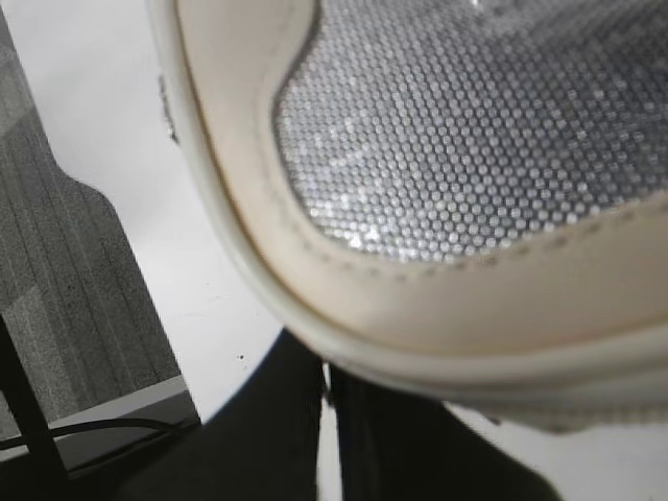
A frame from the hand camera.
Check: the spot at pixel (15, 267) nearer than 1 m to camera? no
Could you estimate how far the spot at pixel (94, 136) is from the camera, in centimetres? 29.9 cm
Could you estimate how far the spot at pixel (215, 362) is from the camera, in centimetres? 22.7 cm
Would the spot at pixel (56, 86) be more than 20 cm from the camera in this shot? yes
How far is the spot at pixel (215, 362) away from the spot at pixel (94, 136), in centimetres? 16.0 cm
